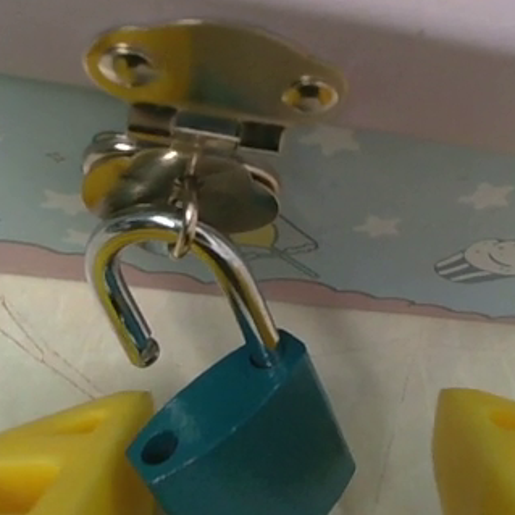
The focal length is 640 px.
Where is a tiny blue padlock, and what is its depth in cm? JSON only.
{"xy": [244, 457], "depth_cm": 7.1}
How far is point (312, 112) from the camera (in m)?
0.059
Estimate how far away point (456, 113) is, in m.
0.061
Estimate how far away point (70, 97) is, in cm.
6.3
